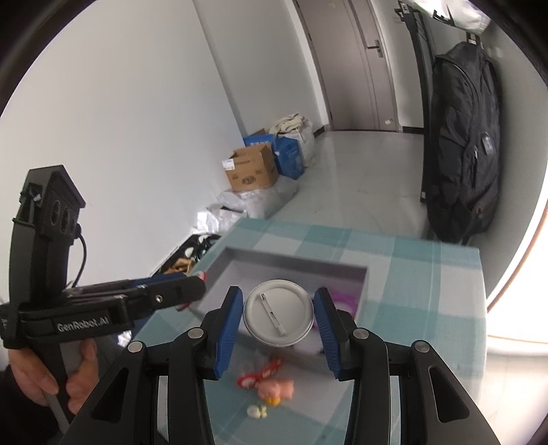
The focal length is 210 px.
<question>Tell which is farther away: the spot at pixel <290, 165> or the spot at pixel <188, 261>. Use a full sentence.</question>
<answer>Of the spot at pixel <290, 165> and the spot at pixel <188, 261>, the more distant from the viewpoint is the spot at pixel <290, 165>.</answer>
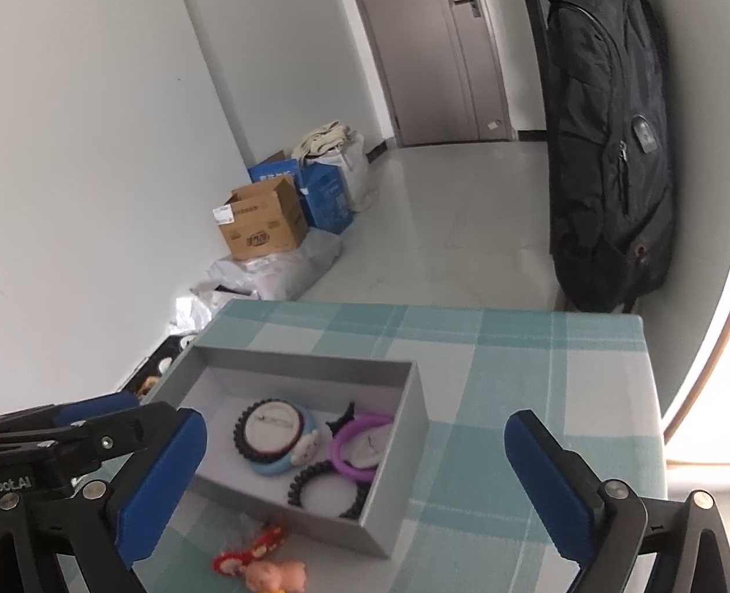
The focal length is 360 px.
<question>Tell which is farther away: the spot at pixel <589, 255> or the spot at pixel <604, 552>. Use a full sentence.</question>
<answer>Of the spot at pixel <589, 255> and the spot at pixel <604, 552>, the more distant from the viewpoint is the spot at pixel <589, 255>.</answer>
